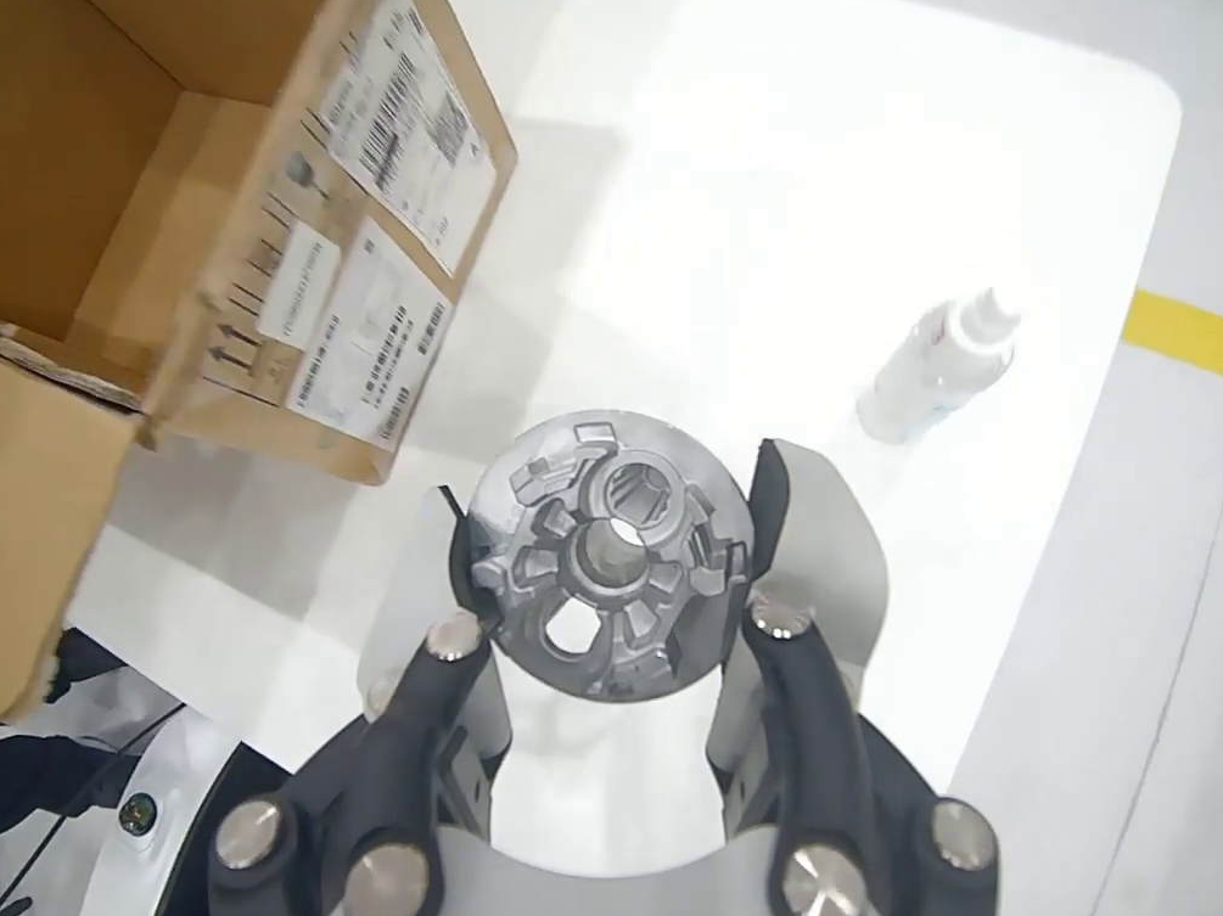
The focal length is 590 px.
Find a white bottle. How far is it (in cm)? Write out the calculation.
Location: (957, 348)
Opposite edges: (912, 328), (965, 402)
Apparent size = √((965 − 912)² + (402 − 328)²) = 91 px
Actual size ≈ 3.7 cm
Depth = focal length × actual size / apparent size = 590 × 3.7 / 91 = 24.0 cm
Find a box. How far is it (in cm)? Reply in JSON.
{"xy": [194, 156], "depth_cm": 42.2}
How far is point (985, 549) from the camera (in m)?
0.30
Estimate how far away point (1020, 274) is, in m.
0.32
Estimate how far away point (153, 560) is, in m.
0.38
